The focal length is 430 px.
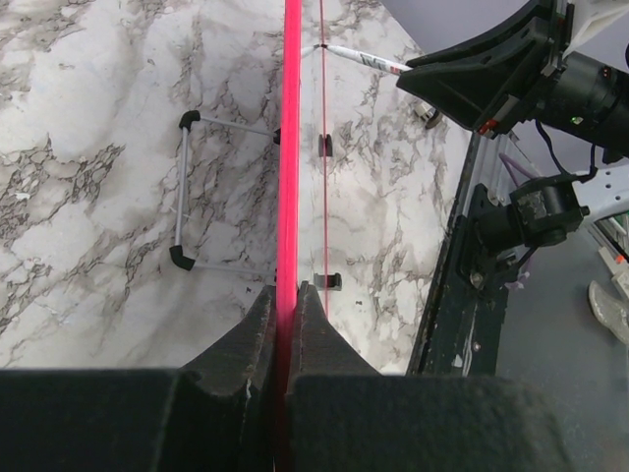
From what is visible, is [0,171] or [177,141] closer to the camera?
[0,171]

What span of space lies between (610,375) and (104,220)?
88.1cm

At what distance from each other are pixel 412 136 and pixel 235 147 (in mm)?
317

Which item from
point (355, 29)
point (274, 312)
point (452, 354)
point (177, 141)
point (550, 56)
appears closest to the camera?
point (274, 312)

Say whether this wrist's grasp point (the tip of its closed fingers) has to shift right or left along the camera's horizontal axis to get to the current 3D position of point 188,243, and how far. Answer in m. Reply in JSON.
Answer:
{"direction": "left", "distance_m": 0.103}

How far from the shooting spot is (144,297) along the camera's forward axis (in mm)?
339

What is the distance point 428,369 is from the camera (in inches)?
19.67

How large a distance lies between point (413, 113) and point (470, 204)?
0.168 meters

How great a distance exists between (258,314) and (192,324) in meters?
0.264

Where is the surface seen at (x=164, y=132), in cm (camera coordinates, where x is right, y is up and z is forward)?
(-14.1, 9.7, 39.9)

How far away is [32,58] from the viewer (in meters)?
0.348

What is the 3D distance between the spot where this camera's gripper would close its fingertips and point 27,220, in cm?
25.8

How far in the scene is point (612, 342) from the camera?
82.6 cm

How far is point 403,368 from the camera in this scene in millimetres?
482

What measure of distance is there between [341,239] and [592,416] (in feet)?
1.804

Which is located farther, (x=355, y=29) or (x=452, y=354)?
(x=355, y=29)

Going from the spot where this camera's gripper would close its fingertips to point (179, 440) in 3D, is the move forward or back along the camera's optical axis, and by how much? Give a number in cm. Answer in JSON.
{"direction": "back", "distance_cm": 11.5}

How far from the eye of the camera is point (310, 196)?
1.585 feet

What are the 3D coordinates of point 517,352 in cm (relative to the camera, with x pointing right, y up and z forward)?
(29.7, -17.1, 62.2)

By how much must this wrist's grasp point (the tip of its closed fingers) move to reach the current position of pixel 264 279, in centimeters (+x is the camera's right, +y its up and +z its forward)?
(-3.9, -2.2, 26.2)

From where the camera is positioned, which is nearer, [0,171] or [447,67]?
[0,171]

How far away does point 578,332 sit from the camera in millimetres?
756

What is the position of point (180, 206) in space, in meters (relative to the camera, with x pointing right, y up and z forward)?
(-0.120, 0.027, 0.379)

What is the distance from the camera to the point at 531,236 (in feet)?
1.890

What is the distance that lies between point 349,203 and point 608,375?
629 mm

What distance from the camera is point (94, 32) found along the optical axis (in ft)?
1.278

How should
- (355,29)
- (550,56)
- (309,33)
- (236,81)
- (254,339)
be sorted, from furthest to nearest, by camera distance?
(355,29) → (309,33) → (236,81) → (550,56) → (254,339)
